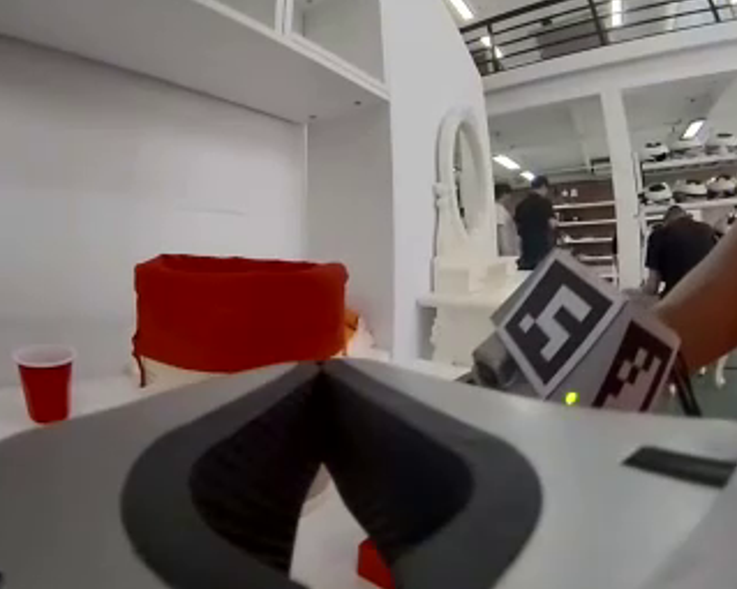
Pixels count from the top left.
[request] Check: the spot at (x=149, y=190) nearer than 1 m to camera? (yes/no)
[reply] yes
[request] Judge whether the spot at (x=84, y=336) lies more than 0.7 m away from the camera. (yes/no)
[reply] no
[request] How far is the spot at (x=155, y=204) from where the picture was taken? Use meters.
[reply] Measured from the camera, the spot at (x=155, y=204) is 0.470 m away.
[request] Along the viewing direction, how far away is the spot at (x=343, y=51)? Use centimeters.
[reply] The camera is separated from the spot at (x=343, y=51) by 62.6 cm.
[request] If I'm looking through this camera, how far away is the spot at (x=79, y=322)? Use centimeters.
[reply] Along the camera's viewing axis, the spot at (x=79, y=322) is 40.5 cm out.
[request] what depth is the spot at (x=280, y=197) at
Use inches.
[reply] In camera coordinates, the spot at (x=280, y=197) has a depth of 27.0 in.
